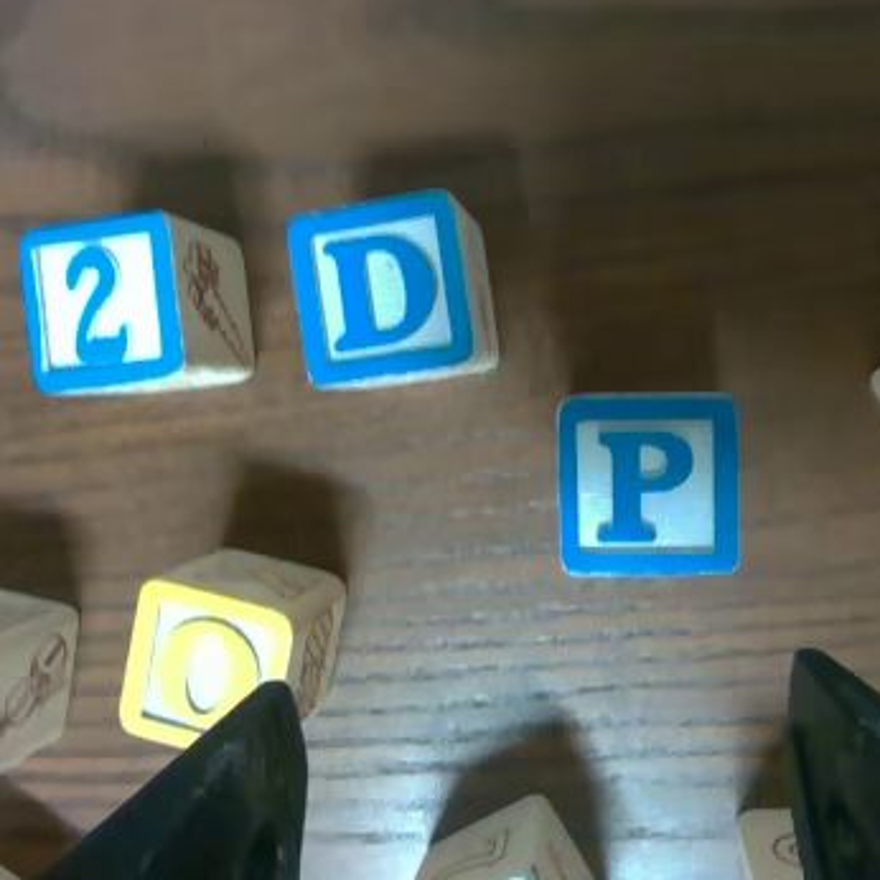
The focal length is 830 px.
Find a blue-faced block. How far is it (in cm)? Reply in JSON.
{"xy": [644, 443], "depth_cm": 13.8}
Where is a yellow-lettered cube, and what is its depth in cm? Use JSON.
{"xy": [237, 621], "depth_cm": 14.8}
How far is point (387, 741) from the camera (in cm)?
17.7
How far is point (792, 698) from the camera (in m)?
0.09
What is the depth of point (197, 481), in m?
0.18
